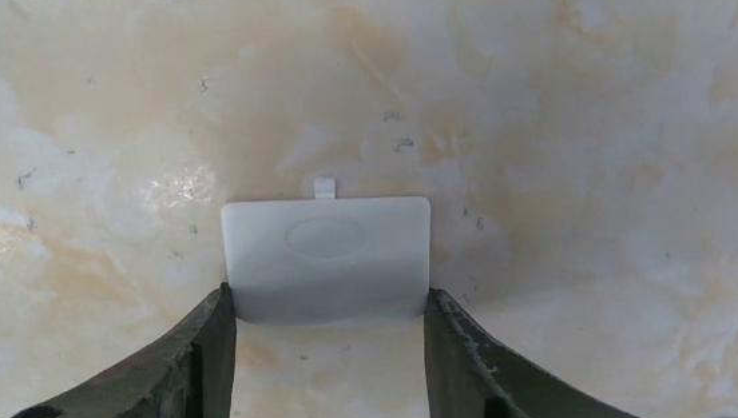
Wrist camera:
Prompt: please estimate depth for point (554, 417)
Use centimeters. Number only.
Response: 7

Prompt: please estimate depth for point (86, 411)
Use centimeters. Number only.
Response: 7

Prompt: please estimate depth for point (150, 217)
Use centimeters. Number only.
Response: 14

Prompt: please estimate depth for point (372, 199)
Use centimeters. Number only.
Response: 14

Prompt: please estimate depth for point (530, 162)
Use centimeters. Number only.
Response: 13

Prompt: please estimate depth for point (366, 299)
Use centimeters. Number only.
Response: 15

